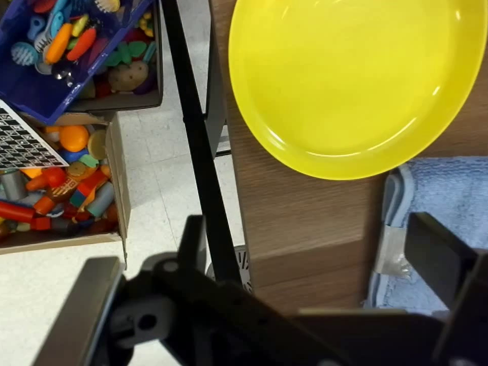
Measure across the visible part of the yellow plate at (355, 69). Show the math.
Actual size: about 16.8 cm
Edges: (233, 89), (469, 89)
Apparent size = 469 - 233 = 236 px
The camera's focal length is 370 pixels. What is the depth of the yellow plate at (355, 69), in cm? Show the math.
Distance from the camera = focal length * actual size / apparent size = 370 * 16.8 / 236 = 26.3 cm
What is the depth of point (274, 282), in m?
0.324
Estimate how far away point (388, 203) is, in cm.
29.8
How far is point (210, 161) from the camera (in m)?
0.505
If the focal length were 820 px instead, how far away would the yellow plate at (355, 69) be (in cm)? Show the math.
Distance from the camera = focal length * actual size / apparent size = 820 * 16.8 / 236 = 58.4 cm
